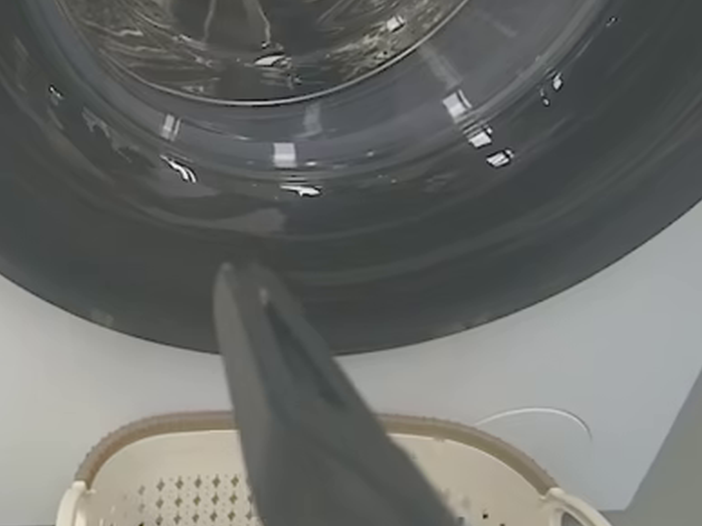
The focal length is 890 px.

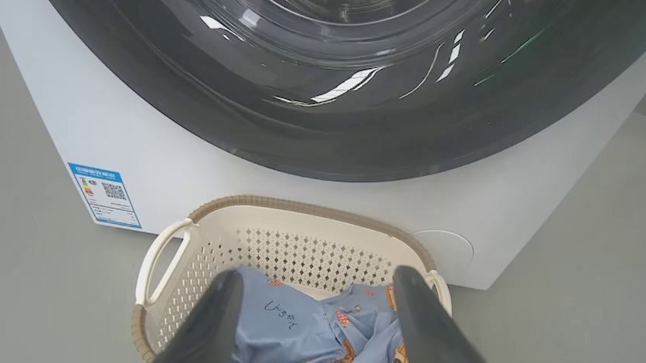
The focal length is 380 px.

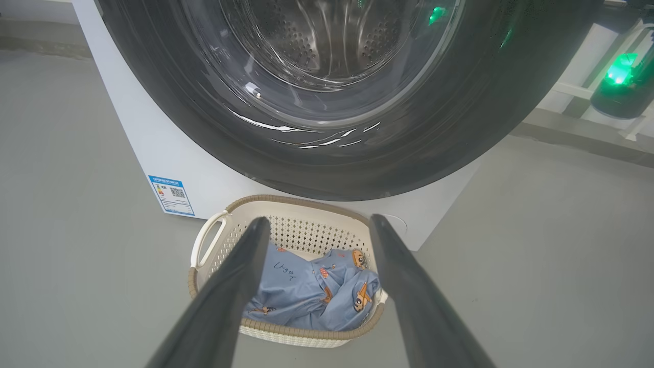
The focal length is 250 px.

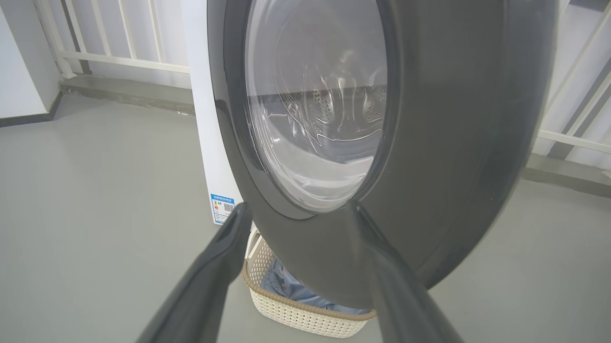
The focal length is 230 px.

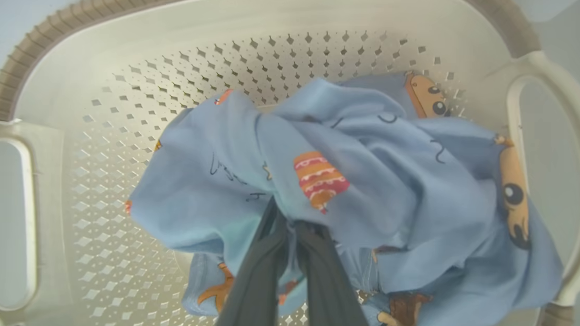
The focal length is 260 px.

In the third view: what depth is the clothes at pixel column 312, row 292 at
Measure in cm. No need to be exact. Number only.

39

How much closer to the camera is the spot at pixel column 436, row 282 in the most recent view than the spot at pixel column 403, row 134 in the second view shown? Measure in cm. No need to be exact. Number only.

21

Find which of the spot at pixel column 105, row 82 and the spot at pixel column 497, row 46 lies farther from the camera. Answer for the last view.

spot at pixel column 105, row 82

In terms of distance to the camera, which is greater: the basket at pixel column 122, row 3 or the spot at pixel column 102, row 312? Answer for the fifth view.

spot at pixel column 102, row 312

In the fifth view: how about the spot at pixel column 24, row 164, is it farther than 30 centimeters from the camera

No

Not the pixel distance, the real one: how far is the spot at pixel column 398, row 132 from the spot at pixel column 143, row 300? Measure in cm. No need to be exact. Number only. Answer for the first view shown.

16

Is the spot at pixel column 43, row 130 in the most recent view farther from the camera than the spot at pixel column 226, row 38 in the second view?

No

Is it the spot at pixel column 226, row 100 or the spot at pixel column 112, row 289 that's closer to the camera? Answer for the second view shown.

spot at pixel column 226, row 100

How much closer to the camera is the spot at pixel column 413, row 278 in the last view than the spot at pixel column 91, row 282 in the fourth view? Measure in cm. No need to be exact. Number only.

40

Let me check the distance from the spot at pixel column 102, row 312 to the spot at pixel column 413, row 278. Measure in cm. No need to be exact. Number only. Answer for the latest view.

19

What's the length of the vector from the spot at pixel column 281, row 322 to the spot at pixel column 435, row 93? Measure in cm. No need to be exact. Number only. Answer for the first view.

41

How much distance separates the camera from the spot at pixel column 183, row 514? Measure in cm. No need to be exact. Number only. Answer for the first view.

58

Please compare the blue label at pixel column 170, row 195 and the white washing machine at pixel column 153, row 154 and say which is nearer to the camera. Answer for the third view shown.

white washing machine

